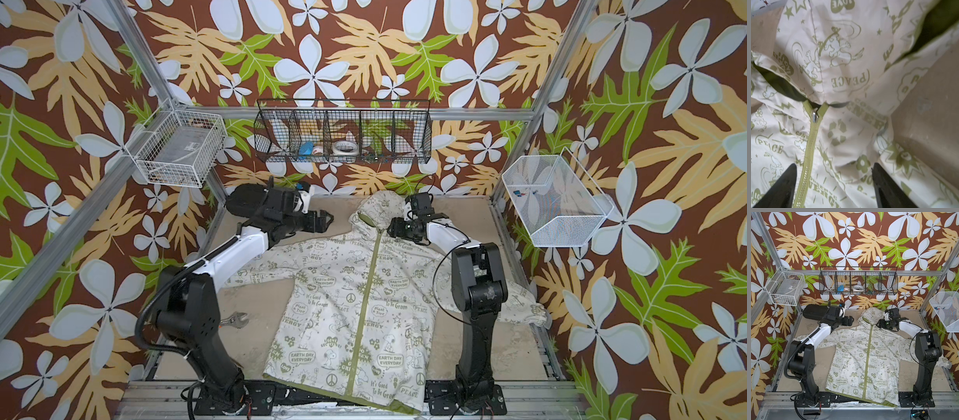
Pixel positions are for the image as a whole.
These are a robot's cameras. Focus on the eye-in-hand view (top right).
How far away from the viewer does the zipper strip seen at 806,170 sit? A rough figure will do. -> approx. 176 mm
I'm trying to figure out how much farther back the surface at 752,178 is than the surface at 757,55. Any idea? A rough figure will do. -> approx. 70 mm
Identify whichever of the surface at 818,36 and the surface at 763,9 lies farther from the camera. -> the surface at 763,9
Is the surface at 934,109 less than 180 mm away from where the picture was taken? -> yep
